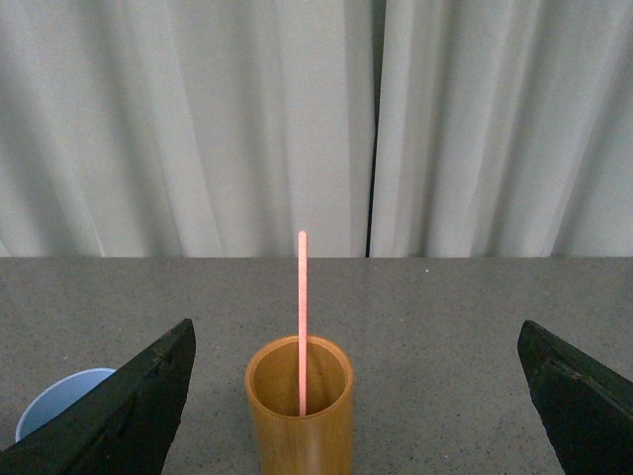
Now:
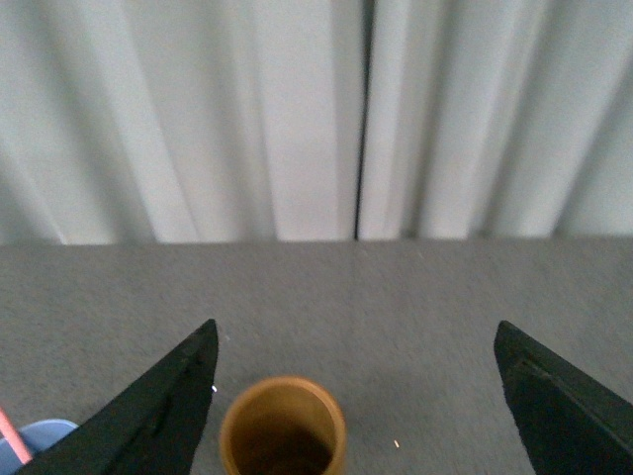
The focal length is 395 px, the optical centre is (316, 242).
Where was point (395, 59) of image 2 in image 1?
[400, 92]
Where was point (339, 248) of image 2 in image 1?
[352, 263]
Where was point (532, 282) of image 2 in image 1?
[533, 294]
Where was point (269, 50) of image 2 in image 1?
[294, 85]
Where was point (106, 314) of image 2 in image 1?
[138, 312]
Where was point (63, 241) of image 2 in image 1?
[103, 255]
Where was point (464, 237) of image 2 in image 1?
[468, 255]
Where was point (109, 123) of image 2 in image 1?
[154, 146]
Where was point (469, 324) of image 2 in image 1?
[472, 327]
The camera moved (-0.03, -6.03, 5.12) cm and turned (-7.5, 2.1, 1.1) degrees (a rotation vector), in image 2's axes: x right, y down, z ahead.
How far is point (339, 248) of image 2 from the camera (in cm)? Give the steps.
Same point in image 1: (352, 263)
Lens distortion: small
With the camera's turn undone = (352, 263) rotated by (7.5, -2.1, -1.1) degrees = (337, 211)
Shift in y = 211 - 248 = -37 px
Pixels from centre = 211 - 242 = -31 px
Depth = (focal length · move down - pixels from centre · move ahead) / shift = (395 · (-6.03) - (-31) · 5.12) / (-37) = (-2381.85 - (-158.72)) / (-37) = -2223.13 / (-37) = 60.1 cm
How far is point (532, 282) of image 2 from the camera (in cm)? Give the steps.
Same point in image 1: (533, 294)
Lens distortion: small
With the camera's turn undone = (533, 294) rotated by (7.5, -2.1, -1.1) degrees = (513, 238)
Shift in y = 238 - 282 = -44 px
Pixels from centre = 238 - 242 = -4 px
Depth = (focal length · move down - pixels from centre · move ahead) / shift = (395 · (-6.03) - (-4) · 5.12) / (-44) = (-2381.85 - (-20.48)) / (-44) = -2361.37 / (-44) = 53.7 cm
